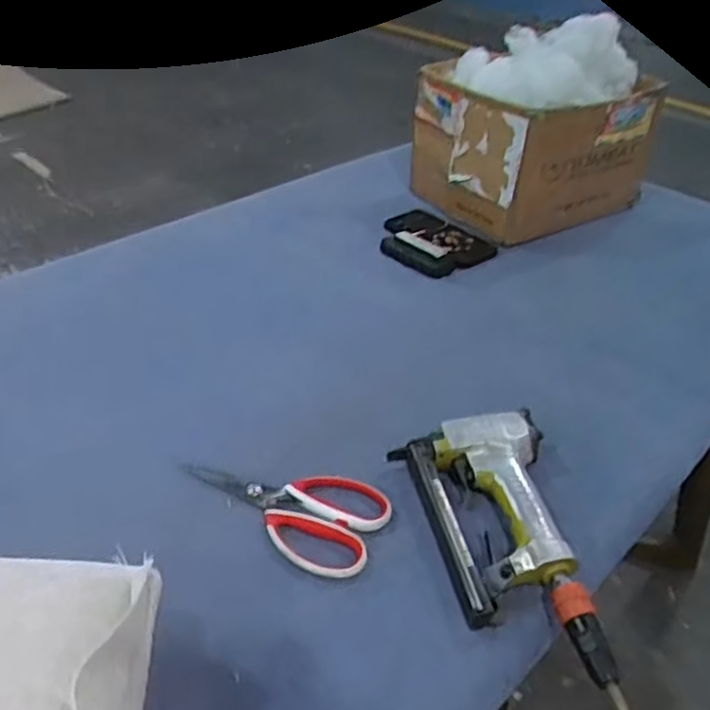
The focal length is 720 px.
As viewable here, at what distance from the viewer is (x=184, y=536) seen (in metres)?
0.58

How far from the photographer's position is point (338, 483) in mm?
632

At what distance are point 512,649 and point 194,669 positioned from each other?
9.05 inches

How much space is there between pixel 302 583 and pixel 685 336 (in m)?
0.53

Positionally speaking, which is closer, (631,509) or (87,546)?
(87,546)

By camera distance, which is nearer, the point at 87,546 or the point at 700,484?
the point at 87,546

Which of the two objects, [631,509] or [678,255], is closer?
[631,509]

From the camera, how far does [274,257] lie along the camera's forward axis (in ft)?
3.11

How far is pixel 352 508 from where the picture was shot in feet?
2.04

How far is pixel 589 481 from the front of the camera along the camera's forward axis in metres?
0.66

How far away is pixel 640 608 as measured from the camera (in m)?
1.39

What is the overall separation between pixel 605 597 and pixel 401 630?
1.05 meters

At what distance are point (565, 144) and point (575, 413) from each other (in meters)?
0.42

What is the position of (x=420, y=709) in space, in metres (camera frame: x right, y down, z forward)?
(0.045, 0.244, 0.494)

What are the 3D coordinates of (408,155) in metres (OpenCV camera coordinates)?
(0.087, -0.324, 1.169)

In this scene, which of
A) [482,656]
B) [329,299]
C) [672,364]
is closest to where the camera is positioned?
[482,656]

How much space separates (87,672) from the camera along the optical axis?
1.376 ft

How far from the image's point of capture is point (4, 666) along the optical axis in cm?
42.6

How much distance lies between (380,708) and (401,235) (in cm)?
65.6

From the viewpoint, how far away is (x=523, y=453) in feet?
2.15

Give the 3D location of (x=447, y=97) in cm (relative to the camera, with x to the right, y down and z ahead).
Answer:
(12.9, -35.8, 100.2)

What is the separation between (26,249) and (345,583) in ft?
7.13

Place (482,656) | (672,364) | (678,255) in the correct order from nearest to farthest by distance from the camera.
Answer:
(482,656)
(672,364)
(678,255)
